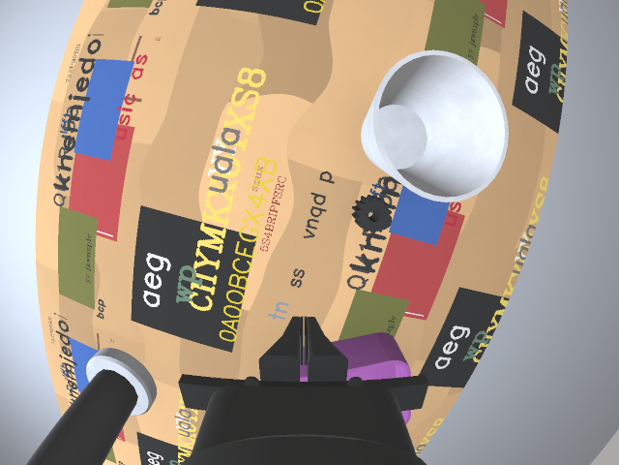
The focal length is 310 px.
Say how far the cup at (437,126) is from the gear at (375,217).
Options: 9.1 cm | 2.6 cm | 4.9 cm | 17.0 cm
9.1 cm
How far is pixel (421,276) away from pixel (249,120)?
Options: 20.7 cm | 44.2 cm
20.7 cm
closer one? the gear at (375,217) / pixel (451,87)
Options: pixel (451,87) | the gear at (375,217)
pixel (451,87)
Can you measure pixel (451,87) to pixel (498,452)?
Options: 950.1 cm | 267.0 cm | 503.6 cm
267.0 cm
